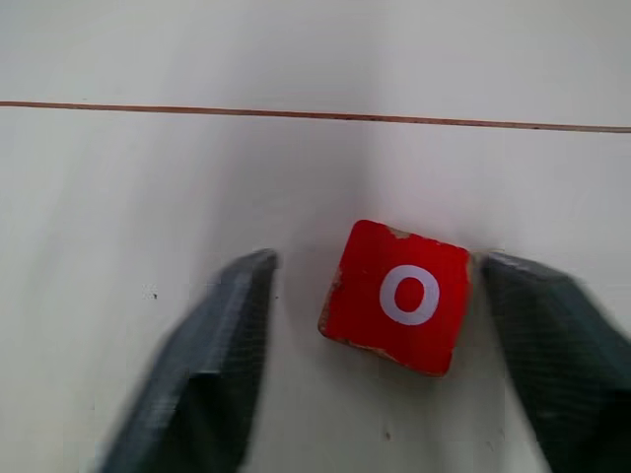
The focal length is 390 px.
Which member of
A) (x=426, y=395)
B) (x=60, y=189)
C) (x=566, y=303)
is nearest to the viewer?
(x=566, y=303)

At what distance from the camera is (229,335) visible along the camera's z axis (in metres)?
0.066

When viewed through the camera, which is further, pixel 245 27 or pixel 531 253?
pixel 245 27

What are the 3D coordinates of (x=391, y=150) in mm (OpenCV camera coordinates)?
(24, -25, 115)

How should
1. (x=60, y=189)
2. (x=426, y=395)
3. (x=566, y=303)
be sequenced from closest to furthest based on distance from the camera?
(x=566, y=303) < (x=426, y=395) < (x=60, y=189)

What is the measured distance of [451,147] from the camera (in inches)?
4.47

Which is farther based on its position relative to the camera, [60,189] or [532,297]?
[60,189]

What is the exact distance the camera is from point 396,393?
0.095m

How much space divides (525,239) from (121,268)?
111 mm

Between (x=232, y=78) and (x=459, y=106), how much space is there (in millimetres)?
73

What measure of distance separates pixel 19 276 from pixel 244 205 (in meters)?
0.067

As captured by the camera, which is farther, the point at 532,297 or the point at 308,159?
the point at 308,159

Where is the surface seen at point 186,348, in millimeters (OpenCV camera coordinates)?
(-20, 19, 64)

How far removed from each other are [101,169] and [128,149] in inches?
0.41

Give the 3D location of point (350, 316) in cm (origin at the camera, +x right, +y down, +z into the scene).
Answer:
(0.9, 1.9, 9.0)

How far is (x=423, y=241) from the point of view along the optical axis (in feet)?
0.308

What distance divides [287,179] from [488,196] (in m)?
0.057

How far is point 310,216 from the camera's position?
11.0 cm

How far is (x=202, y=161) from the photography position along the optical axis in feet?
0.390

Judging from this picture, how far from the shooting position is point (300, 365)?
3.82 inches

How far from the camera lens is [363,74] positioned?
0.409ft

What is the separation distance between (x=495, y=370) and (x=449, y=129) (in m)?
0.068

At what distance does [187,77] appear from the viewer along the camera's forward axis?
0.426 ft
